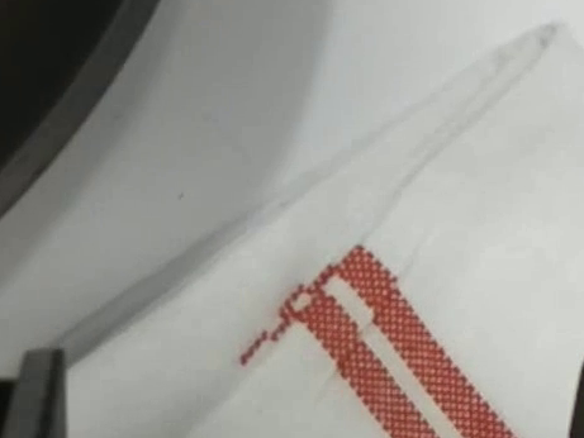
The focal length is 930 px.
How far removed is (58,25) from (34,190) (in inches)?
1.83

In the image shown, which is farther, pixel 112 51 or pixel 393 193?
pixel 393 193

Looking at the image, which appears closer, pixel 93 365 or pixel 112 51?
pixel 112 51

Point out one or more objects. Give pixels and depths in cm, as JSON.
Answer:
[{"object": "folded white cloth towel", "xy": [497, 329], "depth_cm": 24.6}]

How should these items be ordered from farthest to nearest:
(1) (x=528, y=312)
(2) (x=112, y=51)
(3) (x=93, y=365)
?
(1) (x=528, y=312), (3) (x=93, y=365), (2) (x=112, y=51)

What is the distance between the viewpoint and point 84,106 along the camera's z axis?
16.9cm

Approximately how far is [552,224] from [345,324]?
0.207 ft

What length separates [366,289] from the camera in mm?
231

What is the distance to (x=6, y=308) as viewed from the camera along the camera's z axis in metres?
0.214

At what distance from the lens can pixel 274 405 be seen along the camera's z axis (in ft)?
0.739

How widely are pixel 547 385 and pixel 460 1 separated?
0.101 metres

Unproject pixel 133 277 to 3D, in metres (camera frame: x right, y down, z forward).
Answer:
(-0.039, 0.014, 0.224)

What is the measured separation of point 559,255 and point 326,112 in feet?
0.232

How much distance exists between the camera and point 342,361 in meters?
0.228

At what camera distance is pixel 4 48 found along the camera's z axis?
0.201 m

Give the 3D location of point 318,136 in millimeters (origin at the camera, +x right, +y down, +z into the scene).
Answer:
(6, -21, 239)

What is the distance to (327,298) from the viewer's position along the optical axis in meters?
0.227

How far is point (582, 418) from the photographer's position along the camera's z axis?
0.167 meters
